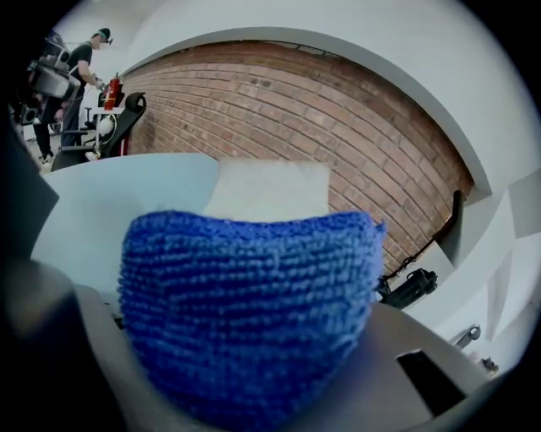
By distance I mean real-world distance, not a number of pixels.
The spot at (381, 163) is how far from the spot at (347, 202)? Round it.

~21 cm

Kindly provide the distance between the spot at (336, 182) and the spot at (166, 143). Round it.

Looks like 119 cm.

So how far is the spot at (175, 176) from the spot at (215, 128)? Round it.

The distance is about 40 cm.

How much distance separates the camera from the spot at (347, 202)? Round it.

47 cm.

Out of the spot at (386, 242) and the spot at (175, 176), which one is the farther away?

The spot at (386, 242) is deeper.

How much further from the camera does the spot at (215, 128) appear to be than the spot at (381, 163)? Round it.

20 cm, approximately.

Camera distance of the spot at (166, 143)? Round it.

Approximately 75 cm.

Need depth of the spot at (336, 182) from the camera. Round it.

Roughly 46 cm.

